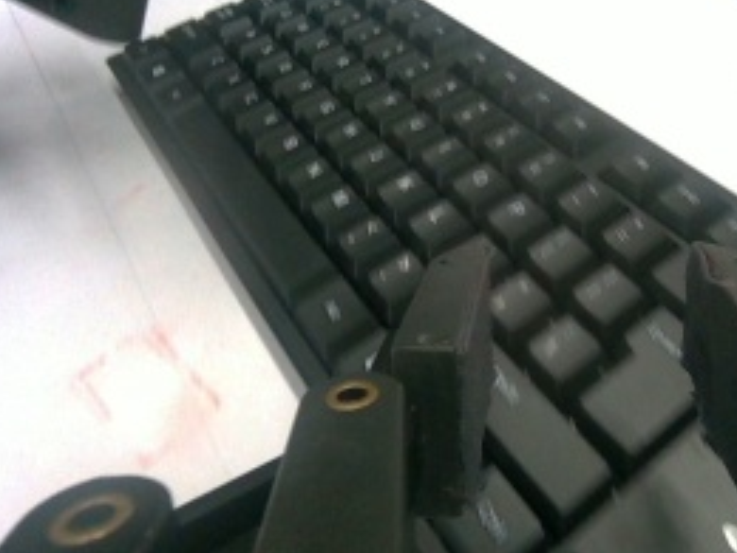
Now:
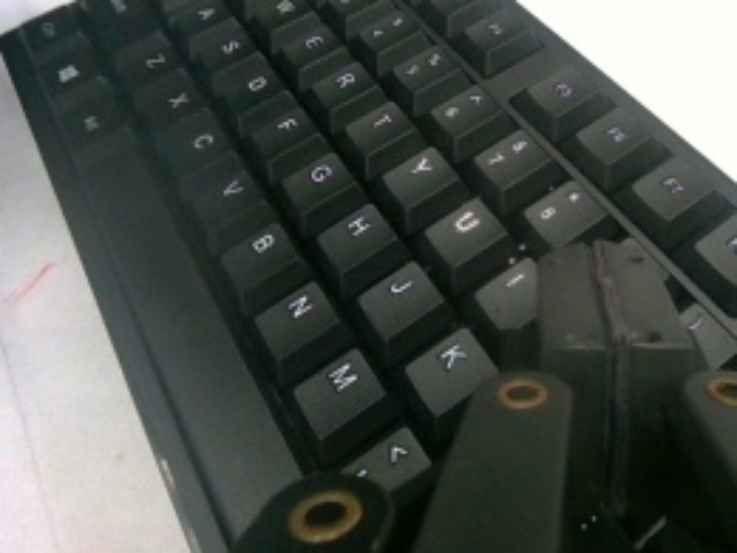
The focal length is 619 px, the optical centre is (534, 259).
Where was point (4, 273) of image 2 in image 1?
[111, 191]
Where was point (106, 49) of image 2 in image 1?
[182, 57]
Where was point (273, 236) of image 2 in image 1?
[296, 140]
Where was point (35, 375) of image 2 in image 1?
[135, 241]
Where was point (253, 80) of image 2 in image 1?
[283, 66]
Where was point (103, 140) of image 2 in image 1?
[183, 102]
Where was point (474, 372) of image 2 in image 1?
[419, 190]
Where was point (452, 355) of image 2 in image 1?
[405, 183]
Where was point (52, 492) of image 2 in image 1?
[150, 296]
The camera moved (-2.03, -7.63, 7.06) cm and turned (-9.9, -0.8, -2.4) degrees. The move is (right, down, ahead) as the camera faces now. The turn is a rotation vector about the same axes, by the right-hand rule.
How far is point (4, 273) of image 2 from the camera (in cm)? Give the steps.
In image 1: (111, 191)
Lens distortion: small
Without the rotation = (111, 191) rotated by (9.9, 0.8, 2.4) degrees = (114, 62)
Disparity in y = 62 − 273 = -211 px
Pixels from centre = 62 − 259 = -197 px
Depth = (focal length × move down − pixels from centre × move ahead) ÷ disparity = (619 × (-7.63) − (-197) × 7.06) ÷ (-211) = (-4722.97 − (-1390.82)) ÷ (-211) = -3332.15 ÷ (-211) = 15.8 cm
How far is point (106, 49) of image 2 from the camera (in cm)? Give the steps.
In image 1: (182, 57)
Lens distortion: small
Without the rotation = (182, 57) rotated by (9.9, 0.8, 2.4) degrees = (178, -83)
Disparity in y = -83 − 49 = -132 px
Pixels from centre = -83 − 259 = -342 px
Depth = (focal length × move down − pixels from centre × move ahead) ÷ disparity = (619 × (-7.63) − (-342) × 7.06) ÷ (-132) = (-4722.97 − (-2414.52)) ÷ (-132) = -2308.45 ÷ (-132) = 17.5 cm
